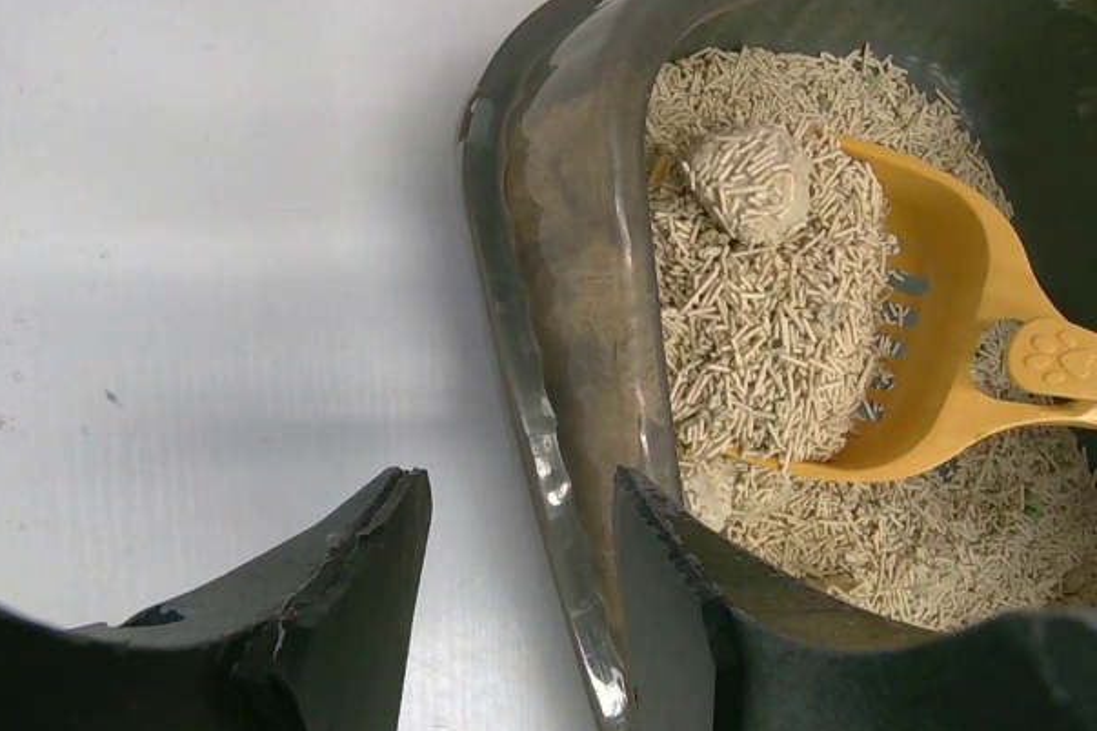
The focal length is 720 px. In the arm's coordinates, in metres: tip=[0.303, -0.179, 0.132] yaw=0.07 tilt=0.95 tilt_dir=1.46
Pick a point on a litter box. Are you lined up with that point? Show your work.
Litter box: at (990, 30)
Spot straight below the gripper: (447, 461)
Error right in the picture ≈ 0.189 m
Error up in the picture ≈ 0.157 m
Picture right, in the arm's axes = (cos(yaw), sin(yaw)) = (cos(0.07), sin(0.07)) = (0.998, 0.070)
Picture up, in the arm's axes = (-sin(yaw), cos(yaw)) = (-0.070, 0.998)
Move = error right × picture right + error up × picture up = 0.189 × (0.998, 0.070) + 0.157 × (-0.070, 0.998) = (0.178, 0.170) m
Target = tip + move = (0.303, -0.179) + (0.178, 0.170) = (0.481, -0.009) m
Distance to move = √(0.178² + 0.170²) = 0.246 m
Lined up (within 0.02 m)? 0.246 ≥ 0.02, so no
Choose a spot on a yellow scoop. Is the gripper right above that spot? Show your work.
Yellow scoop: at (961, 244)
Spot straight below the gripper: (447, 461)
Error right in the picture ≈ 0.147 m
Error up in the picture ≈ 0.069 m
Picture right, in the arm's axes = (cos(yaw), sin(yaw)) = (cos(0.07), sin(0.07)) = (0.998, 0.070)
Picture up, in the arm's axes = (-sin(yaw), cos(yaw)) = (-0.070, 0.998)
Move = error right × picture right + error up × picture up = 0.147 × (0.998, 0.070) + 0.069 × (-0.070, 0.998) = (0.142, 0.079) m
Target = tip + move = (0.303, -0.179) + (0.142, 0.079) = (0.445, -0.100) m
Distance to move = √(0.142² + 0.079²) = 0.162 m
Lined up (within 0.02 m)? 0.162 ≥ 0.02, so no
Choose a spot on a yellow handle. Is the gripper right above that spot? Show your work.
Yellow handle: at (1050, 351)
Spot straight below the gripper: (447, 461)
Error right in the picture ≈ 0.145 m
Error up in the picture ≈ 0.032 m
Picture right, in the arm's axes = (cos(yaw), sin(yaw)) = (cos(0.07), sin(0.07)) = (0.998, 0.070)
Picture up, in the arm's axes = (-sin(yaw), cos(yaw)) = (-0.070, 0.998)
Move = error right × picture right + error up × picture up = 0.145 × (0.998, 0.070) + 0.032 × (-0.070, 0.998) = (0.142, 0.042) m
Target = tip + move = (0.303, -0.179) + (0.142, 0.042) = (0.445, -0.137) m
Distance to move = √(0.142² + 0.042²) = 0.148 m
Lined up (within 0.02 m)? 0.148 ≥ 0.02, so no
